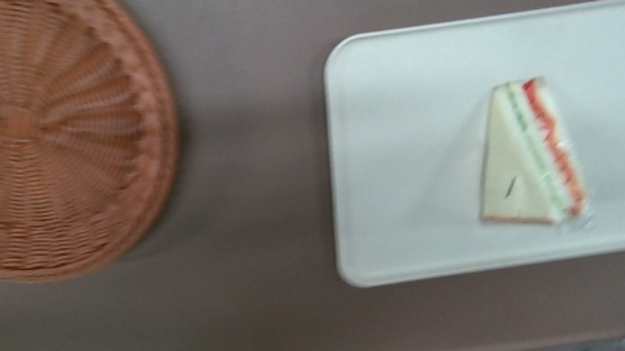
object length the plastic-wrapped triangular sandwich: 5.5 inches
the round reddish-brown wicker basket depth: 18.5 inches
